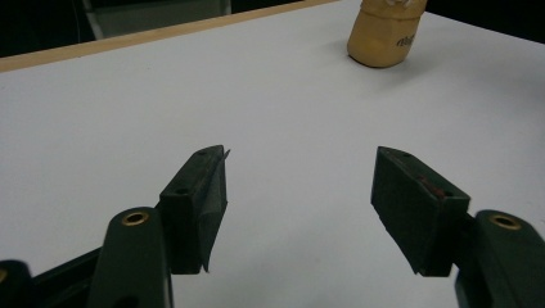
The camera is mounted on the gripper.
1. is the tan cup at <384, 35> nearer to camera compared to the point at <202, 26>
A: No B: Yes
B
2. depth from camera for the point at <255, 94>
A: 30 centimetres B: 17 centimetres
A
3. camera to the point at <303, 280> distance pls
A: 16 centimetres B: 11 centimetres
A
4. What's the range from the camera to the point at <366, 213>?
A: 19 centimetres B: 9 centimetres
A
